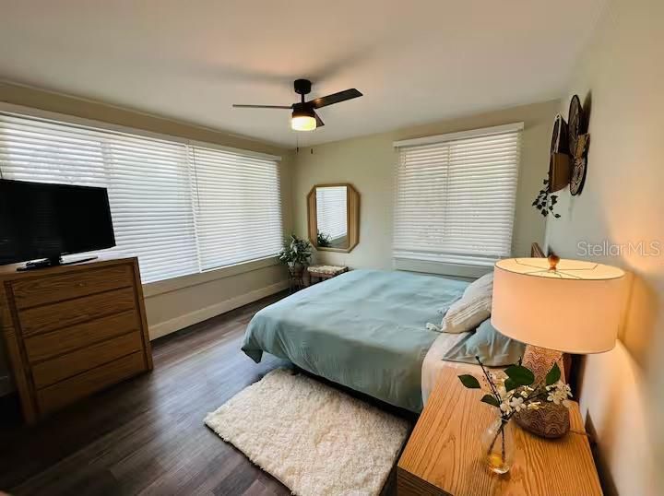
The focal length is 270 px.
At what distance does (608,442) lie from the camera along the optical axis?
876 mm

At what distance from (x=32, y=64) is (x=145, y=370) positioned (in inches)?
96.2

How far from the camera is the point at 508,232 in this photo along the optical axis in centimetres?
306

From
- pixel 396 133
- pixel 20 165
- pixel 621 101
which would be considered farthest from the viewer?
pixel 396 133

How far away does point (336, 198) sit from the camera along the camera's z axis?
4.27 metres

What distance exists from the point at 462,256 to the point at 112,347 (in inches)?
145

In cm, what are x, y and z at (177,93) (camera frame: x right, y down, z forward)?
(-136, -136, 238)

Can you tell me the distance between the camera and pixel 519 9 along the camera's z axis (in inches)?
56.2

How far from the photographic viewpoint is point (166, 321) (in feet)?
10.3

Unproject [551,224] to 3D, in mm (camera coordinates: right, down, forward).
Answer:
(2078, -222, 2555)

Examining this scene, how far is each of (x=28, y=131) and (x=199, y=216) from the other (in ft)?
5.17

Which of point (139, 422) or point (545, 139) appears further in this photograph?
point (545, 139)

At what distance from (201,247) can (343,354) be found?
256 centimetres

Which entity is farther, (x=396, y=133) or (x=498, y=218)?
(x=396, y=133)

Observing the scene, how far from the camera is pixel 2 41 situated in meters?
1.60

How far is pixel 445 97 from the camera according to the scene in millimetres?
2576

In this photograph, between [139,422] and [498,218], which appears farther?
[498,218]

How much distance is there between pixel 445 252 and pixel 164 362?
132 inches

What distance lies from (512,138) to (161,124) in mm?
3845

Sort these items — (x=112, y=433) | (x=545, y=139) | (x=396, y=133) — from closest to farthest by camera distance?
(x=112, y=433) → (x=545, y=139) → (x=396, y=133)

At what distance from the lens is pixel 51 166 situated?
7.59ft

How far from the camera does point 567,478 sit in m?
0.78

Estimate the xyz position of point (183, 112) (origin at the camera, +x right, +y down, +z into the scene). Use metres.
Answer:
(-1.56, -1.43, 2.84)
